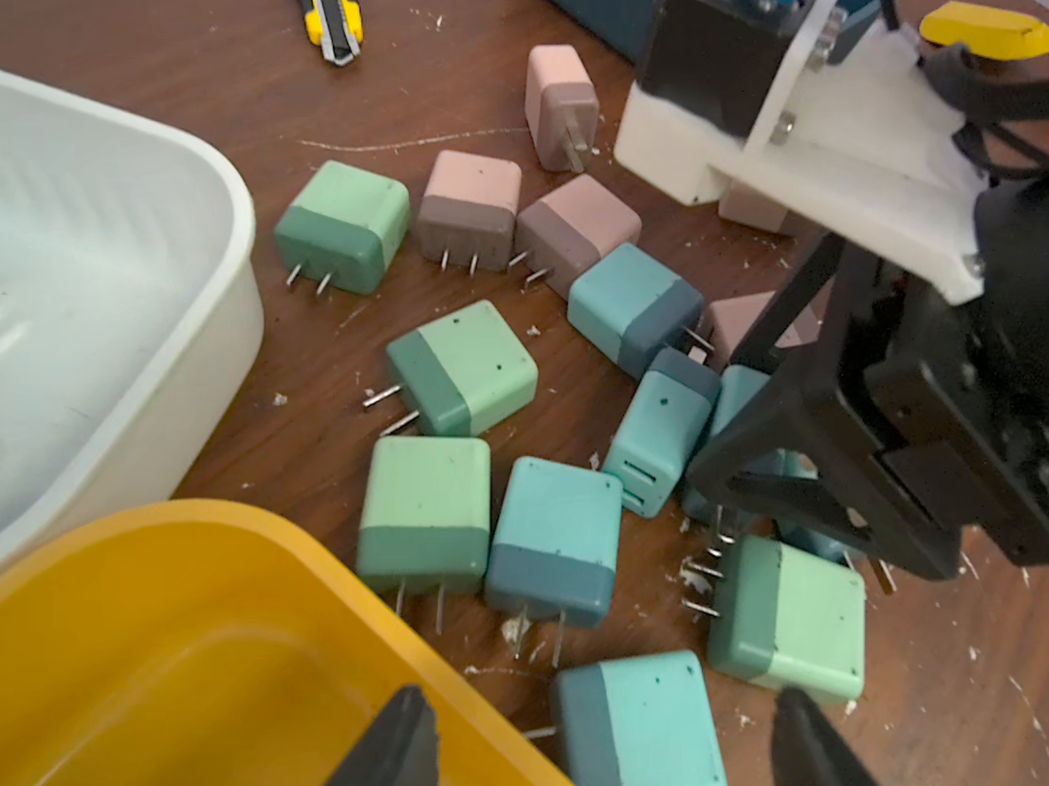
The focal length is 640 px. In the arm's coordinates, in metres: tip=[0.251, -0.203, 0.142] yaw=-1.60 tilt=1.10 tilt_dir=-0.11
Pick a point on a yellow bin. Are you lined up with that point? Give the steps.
Yellow bin: pixel (122, 655)
Where the gripper would land if lowered vertically: (551, 746)
Offset right in the image ≈ -0.120 m
Offset up in the image ≈ 0.024 m
Image right, in the arm's axes = (cos(yaw), sin(yaw)) = (cos(-1.60), sin(-1.60)) = (-0.029, -1.000)
Image up, in the arm's axes = (-sin(yaw), cos(yaw)) = (1.000, -0.029)
Move = offset right × image right + offset up × image up = -0.120 × (-0.029, -1.000) + 0.024 × (1.000, -0.029) = (0.027, 0.119) m
Goal = tip + move = (0.251, -0.203) + (0.027, 0.119) = (0.278, -0.084) m
Length of the move = √(0.027² + 0.119²) = 0.122 m
Lined up (within 0.02 m)? 0.122 ≥ 0.02, so no
